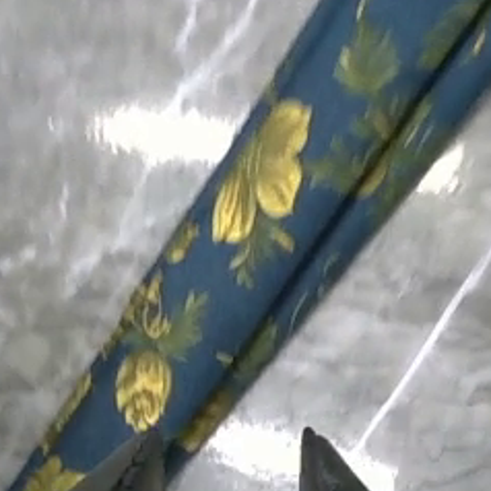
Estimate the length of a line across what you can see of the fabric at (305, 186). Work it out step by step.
Actual size ≈ 4.8 cm
Edges: (239, 134), (370, 238)
Size in pixels = sqrt((370 - 239)^2 + (238 - 134)^2) = 167 px
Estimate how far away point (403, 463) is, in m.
0.236
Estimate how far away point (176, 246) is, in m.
0.243
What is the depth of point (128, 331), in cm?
25.0
